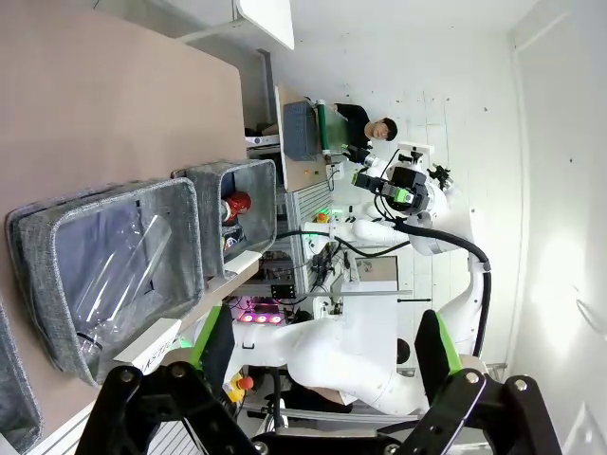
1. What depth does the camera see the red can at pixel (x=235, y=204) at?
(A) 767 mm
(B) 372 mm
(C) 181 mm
(A)
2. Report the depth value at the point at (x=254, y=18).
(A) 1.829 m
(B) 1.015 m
(B)
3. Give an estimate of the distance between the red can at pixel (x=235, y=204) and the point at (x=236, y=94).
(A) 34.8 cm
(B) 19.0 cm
(A)
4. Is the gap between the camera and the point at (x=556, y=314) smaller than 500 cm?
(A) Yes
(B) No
(A)
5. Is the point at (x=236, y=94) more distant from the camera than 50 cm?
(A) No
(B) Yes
(B)
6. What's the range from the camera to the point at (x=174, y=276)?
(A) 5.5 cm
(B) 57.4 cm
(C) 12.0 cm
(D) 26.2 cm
(B)
